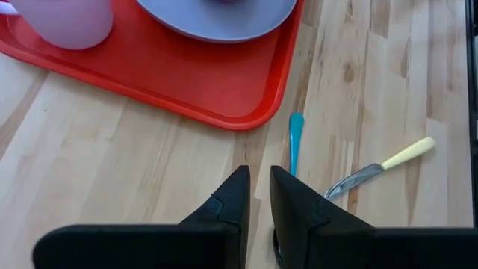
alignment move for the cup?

left by 0.174 metres, up by 0.080 metres

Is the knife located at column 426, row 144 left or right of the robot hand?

right

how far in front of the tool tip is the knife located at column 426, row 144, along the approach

0.247 metres

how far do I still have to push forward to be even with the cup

0.158 metres

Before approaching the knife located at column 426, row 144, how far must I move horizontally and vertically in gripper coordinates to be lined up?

right by 0.275 metres, down by 0.082 metres

